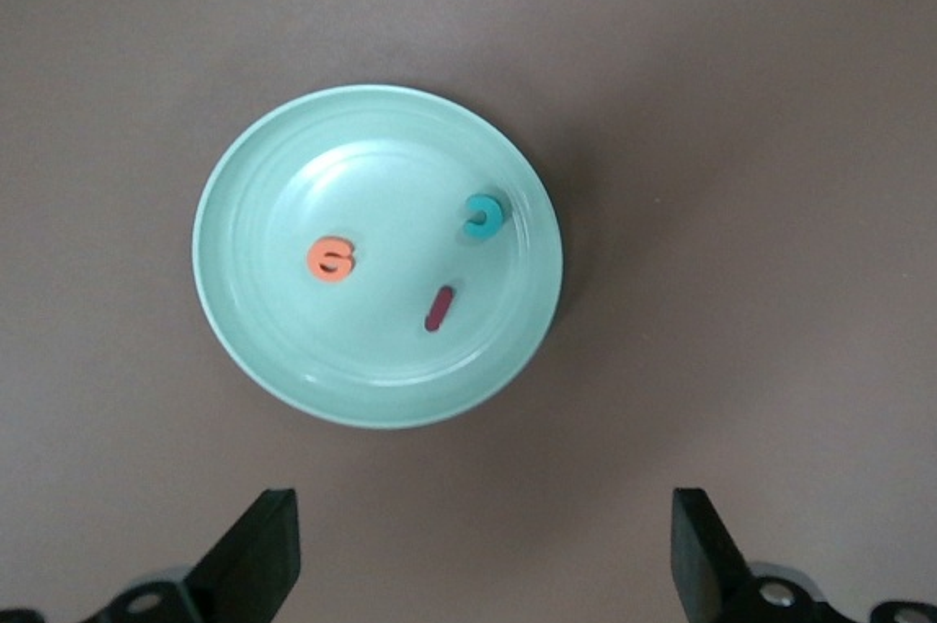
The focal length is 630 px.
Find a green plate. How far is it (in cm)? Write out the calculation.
Location: (376, 167)
Endpoints: (193, 256), (560, 256)
Apparent span = 560 - 193 = 367 px
Physical span ≈ 19.7 cm
Distance = focal length * physical span / apparent span = 630 * 19.7 / 367 = 33.8 cm
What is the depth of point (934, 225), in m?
0.404
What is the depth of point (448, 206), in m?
0.359
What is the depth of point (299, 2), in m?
0.324
